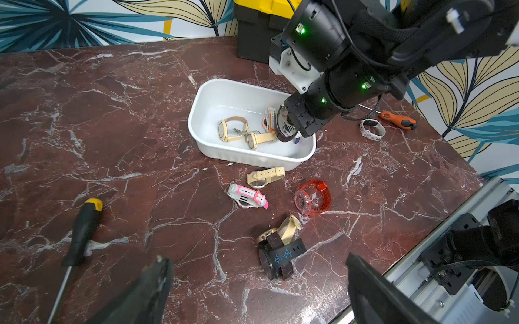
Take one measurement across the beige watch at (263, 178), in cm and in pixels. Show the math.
True span ≈ 7.3 cm
Edges: (247, 182), (284, 175)
Span in the image = √((284 − 247)² + (182 − 175)²) = 38 px
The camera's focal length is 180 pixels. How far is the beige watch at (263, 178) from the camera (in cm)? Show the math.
Distance from the camera = focal length × true span / span in the image = 180 × 7.3 / 38 = 34.6 cm
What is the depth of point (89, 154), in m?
0.33
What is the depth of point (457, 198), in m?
0.45
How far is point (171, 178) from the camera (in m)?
0.34
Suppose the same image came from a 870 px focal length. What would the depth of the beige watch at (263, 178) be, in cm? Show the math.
Distance from the camera = focal length × true span / span in the image = 870 × 7.3 / 38 = 167.1 cm
